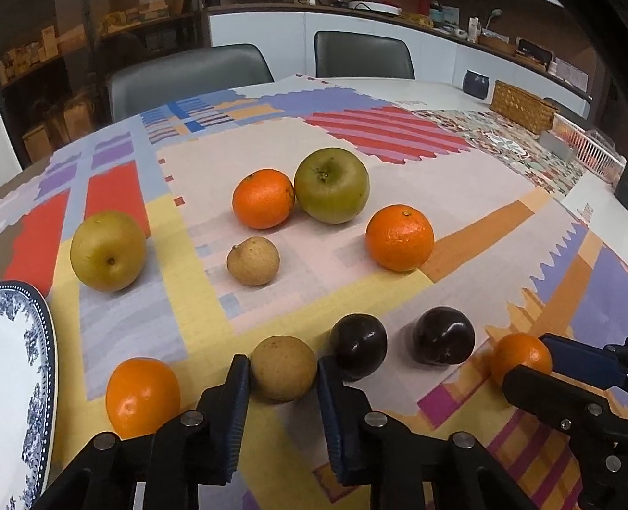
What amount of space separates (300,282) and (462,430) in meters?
0.115

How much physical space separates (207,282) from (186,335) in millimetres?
35

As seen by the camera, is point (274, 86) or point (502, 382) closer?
point (502, 382)

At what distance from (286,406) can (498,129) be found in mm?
642

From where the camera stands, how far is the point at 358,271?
172 millimetres

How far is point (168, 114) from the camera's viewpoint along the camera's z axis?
0.425 m

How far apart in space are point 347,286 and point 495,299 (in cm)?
9.9

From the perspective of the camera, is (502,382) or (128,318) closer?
(502,382)

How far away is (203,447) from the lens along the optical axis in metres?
0.063

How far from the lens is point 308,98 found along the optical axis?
1.522 feet

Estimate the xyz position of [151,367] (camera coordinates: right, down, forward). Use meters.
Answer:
(-0.062, 0.043, 0.096)

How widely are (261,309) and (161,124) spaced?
15.44 inches

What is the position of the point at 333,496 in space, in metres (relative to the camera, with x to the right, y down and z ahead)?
(0.011, 0.091, 0.086)

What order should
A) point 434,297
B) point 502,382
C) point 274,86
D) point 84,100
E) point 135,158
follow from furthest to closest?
point 84,100 → point 274,86 → point 135,158 → point 434,297 → point 502,382

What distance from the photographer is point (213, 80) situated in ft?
1.806

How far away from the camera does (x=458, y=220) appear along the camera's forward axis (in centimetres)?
22.0

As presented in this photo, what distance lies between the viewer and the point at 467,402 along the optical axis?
0.116 metres

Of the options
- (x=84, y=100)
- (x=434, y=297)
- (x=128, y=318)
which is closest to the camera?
(x=128, y=318)

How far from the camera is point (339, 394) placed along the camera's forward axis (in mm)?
90

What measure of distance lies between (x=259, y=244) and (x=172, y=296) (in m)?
0.059

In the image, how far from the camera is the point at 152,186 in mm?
241

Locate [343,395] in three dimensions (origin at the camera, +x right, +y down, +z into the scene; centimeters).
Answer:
(1.0, 4.6, 8.9)
